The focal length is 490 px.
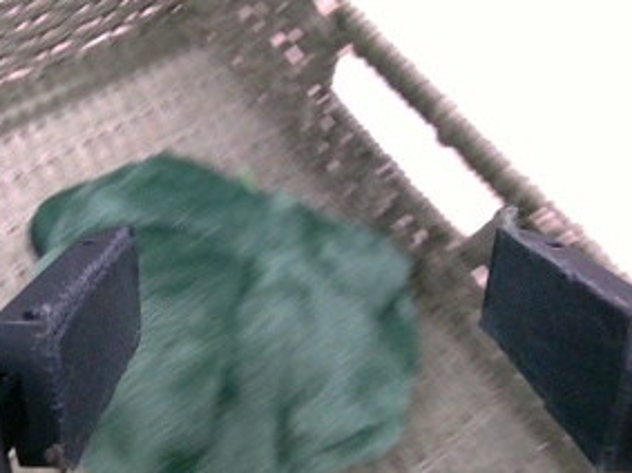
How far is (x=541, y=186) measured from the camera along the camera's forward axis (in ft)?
0.455

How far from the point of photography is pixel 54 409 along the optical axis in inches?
2.57

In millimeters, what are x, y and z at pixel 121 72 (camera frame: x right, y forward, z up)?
(-116, 277, 98)

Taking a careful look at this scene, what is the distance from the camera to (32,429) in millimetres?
66

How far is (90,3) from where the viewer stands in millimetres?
258

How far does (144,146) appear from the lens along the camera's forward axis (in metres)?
0.259

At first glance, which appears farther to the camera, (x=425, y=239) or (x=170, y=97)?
(x=170, y=97)

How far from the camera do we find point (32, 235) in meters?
0.226

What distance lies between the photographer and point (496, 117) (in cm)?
29.9

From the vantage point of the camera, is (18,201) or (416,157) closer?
(18,201)

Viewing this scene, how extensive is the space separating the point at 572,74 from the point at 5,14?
13.09 inches

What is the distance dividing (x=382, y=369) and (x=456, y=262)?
5.1cm

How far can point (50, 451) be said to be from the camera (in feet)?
0.219

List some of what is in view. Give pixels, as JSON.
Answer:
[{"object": "cloth", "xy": [244, 335]}]

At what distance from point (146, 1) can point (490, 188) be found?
0.776 ft

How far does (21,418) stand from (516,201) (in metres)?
0.132

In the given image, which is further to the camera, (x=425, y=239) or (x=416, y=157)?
(x=416, y=157)

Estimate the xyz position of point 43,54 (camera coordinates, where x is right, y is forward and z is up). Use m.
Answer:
(-0.158, 0.263, 0.105)
